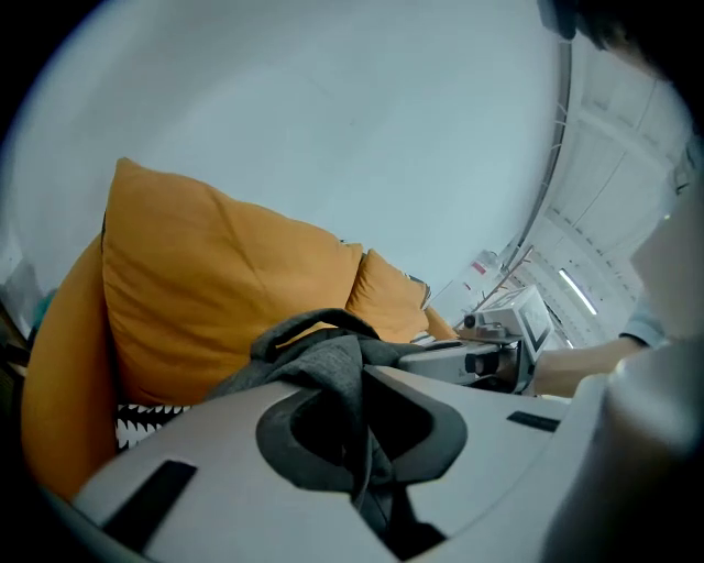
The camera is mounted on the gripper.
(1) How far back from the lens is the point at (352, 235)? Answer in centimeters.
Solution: about 56.0 cm
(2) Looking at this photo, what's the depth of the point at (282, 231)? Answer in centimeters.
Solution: about 26.0 cm
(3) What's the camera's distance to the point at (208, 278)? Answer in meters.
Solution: about 0.180 m
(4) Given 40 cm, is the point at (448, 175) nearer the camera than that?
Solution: no
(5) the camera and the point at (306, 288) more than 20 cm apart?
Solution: yes
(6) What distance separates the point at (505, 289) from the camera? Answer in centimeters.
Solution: about 148.3 cm
